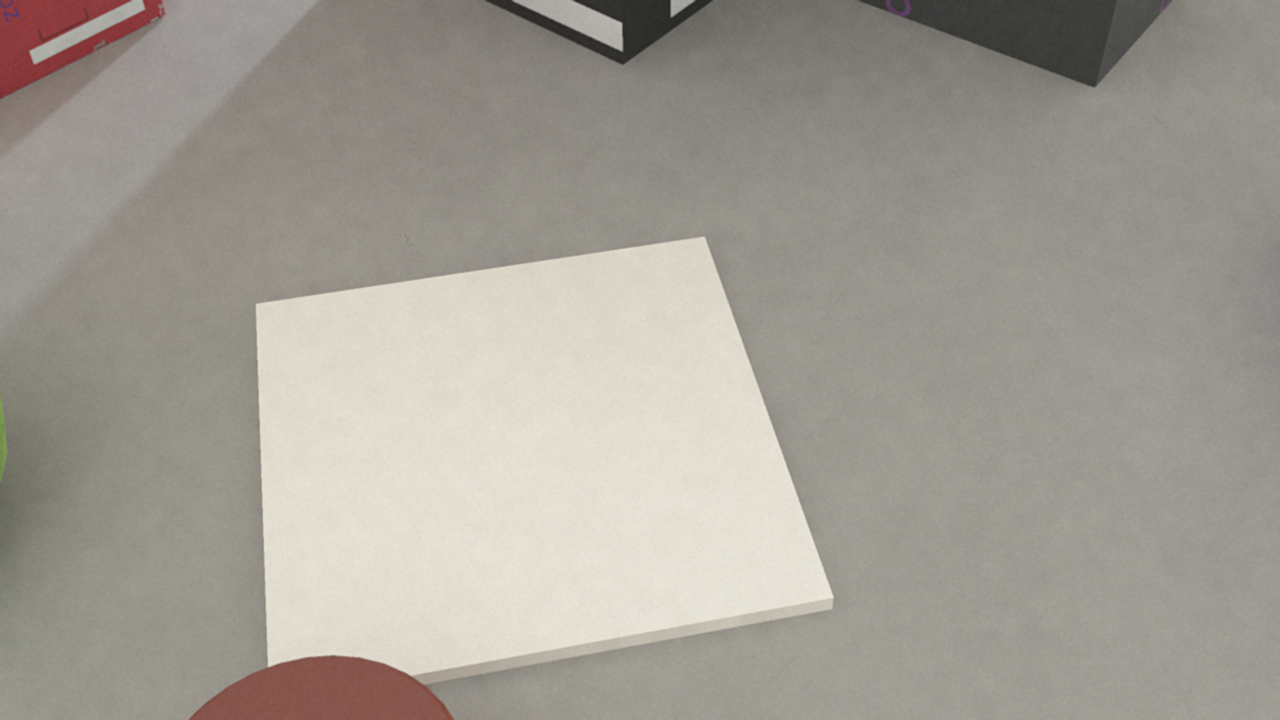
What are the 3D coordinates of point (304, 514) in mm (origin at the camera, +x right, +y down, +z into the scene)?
(-68, 31, 296)

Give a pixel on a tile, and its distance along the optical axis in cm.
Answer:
(521, 467), 30.3 cm

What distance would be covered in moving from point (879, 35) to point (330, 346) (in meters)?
0.186

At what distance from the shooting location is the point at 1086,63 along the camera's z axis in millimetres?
393

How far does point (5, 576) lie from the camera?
0.291m

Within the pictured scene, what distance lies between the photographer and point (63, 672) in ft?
0.904

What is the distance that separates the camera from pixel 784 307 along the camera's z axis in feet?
1.117

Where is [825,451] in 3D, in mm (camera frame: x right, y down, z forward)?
(39, 19, 310)

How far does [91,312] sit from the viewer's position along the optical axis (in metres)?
0.343

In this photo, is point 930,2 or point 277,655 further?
point 930,2

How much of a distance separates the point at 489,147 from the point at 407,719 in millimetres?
196

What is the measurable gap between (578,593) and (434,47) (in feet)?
0.640

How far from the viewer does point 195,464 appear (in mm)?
310

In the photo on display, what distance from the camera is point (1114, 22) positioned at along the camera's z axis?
0.384 metres

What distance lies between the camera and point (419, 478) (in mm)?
302

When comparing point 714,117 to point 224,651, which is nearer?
point 224,651

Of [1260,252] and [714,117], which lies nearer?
[1260,252]

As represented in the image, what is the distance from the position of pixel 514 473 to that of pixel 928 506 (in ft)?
0.279
